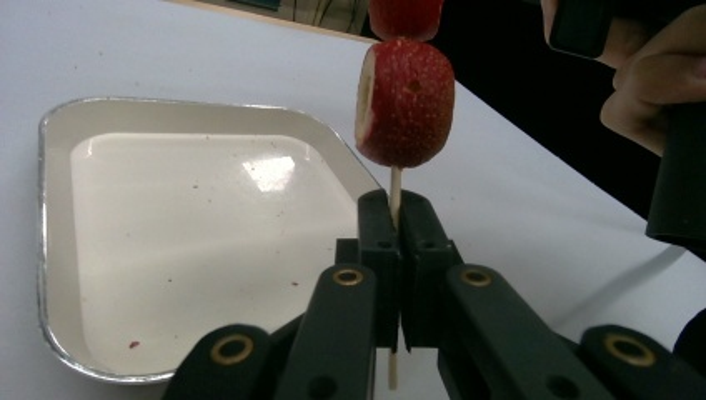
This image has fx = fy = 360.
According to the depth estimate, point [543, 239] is 27.2 cm from the camera.
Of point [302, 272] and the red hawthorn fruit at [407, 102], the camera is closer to the red hawthorn fruit at [407, 102].
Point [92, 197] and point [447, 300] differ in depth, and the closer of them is point [447, 300].
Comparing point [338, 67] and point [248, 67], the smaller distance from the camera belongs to point [248, 67].
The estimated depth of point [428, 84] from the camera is 7.9 cm.
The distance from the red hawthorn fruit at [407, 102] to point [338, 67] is 34.4 cm.
